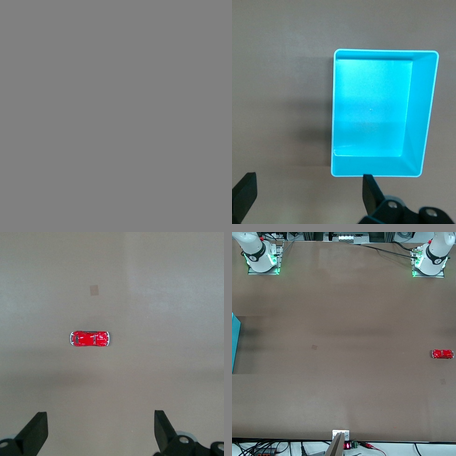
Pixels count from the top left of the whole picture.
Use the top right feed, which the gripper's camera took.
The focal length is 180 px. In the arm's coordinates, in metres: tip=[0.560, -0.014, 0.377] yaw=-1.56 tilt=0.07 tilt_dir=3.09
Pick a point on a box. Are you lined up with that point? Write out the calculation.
Box: at (380, 112)
Going straight down, the gripper lands at: (318, 109)
Error right in the image ≈ 0.186 m
Error up in the image ≈ -0.013 m
Image right, in the arm's axes = (cos(yaw), sin(yaw)) = (cos(-1.56), sin(-1.56)) = (0.011, -1.000)
Image up, in the arm's axes = (-sin(yaw), cos(yaw)) = (1.000, 0.011)
Move = error right * image right + error up * image up = 0.186 * (0.011, -1.000) + (-0.013) * (1.000, 0.011) = (-0.011, -0.186) m
Goal = tip + move = (0.560, -0.014) + (-0.011, -0.186) = (0.549, -0.200) m
Length of the move = sqrt((-0.011)^2 + (-0.186)^2) = 0.186 m
Lined up (within 0.02 m)? 0.186 >= 0.02, so no
